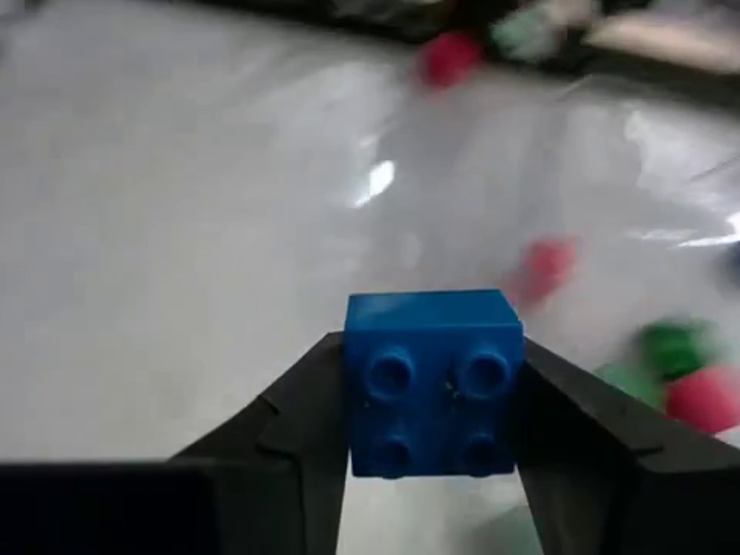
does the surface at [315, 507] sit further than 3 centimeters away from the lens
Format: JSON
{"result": true}

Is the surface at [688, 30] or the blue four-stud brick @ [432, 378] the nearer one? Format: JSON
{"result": "blue four-stud brick @ [432, 378]"}

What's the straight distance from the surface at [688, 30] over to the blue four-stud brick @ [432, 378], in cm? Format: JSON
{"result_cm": 72.7}

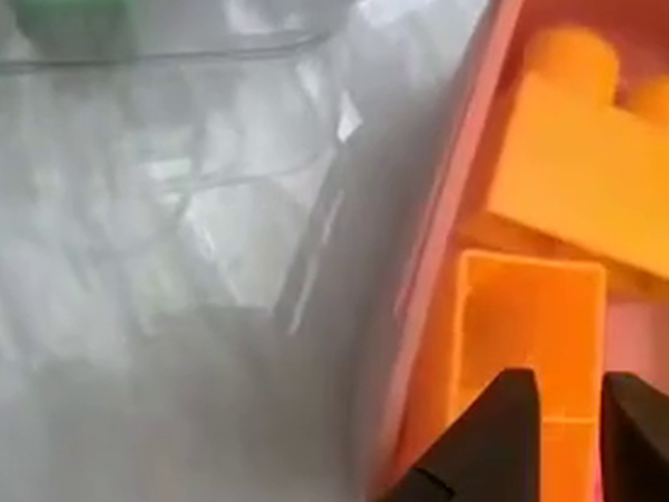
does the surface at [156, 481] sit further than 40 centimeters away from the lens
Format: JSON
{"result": false}

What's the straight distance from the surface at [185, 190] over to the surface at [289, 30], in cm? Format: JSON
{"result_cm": 5.2}

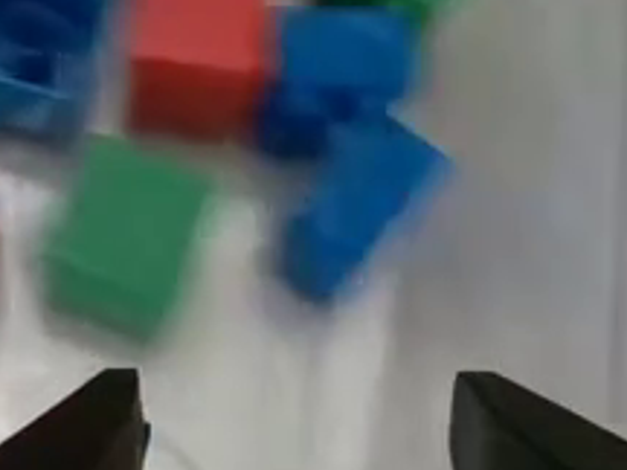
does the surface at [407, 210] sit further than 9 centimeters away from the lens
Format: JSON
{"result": true}

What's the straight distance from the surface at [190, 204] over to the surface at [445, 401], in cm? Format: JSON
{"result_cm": 8.0}

